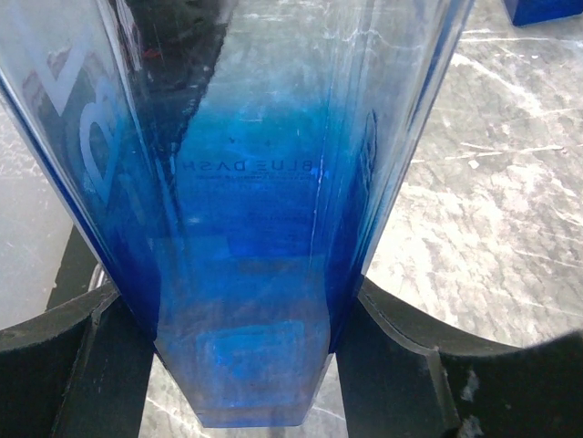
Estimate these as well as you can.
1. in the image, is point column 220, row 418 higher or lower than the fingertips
lower
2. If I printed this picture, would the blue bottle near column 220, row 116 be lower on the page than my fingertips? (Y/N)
N
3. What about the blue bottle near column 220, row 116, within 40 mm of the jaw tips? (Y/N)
N
